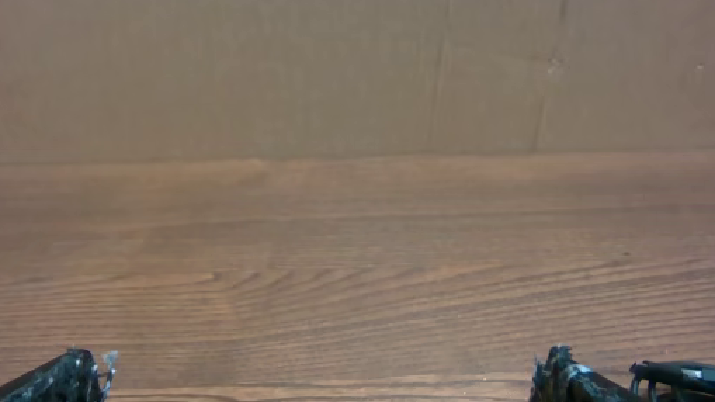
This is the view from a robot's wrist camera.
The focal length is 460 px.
Operator: Compare the depth of the spot at pixel x=433, y=169 and the spot at pixel x=589, y=286; which is closer to the camera?
Robot: The spot at pixel x=433, y=169 and the spot at pixel x=589, y=286 differ in depth, and the closer of them is the spot at pixel x=589, y=286.
Operator: how far away is the spot at pixel x=141, y=68 from the camera in this shot
Robot: Seen from the camera, the spot at pixel x=141, y=68 lies at a depth of 54.8 cm.
Operator: In terms of distance to the camera, which is greater: the spot at pixel x=17, y=227 or the spot at pixel x=339, y=166?
Robot: In terms of distance to the camera, between the spot at pixel x=17, y=227 and the spot at pixel x=339, y=166 the larger belongs to the spot at pixel x=339, y=166.
Operator: Which one is more in the foreground, the spot at pixel x=325, y=49 or the spot at pixel x=555, y=329?
Robot: Measured from the camera, the closer of the spot at pixel x=325, y=49 and the spot at pixel x=555, y=329 is the spot at pixel x=555, y=329.
Operator: If you measured straight from the spot at pixel x=433, y=169 to the spot at pixel x=339, y=166 with a ruler, what would you get?
Robot: The distance from the spot at pixel x=433, y=169 to the spot at pixel x=339, y=166 is 12.0 cm.
Operator: need distance the spot at pixel x=325, y=49 to the spot at pixel x=141, y=68
Robot: distance from the spot at pixel x=325, y=49 to the spot at pixel x=141, y=68 is roughly 22.8 cm
Operator: how far the spot at pixel x=589, y=286 from the spot at pixel x=555, y=329
Robot: The vector from the spot at pixel x=589, y=286 to the spot at pixel x=555, y=329 has a length of 7.0 cm.
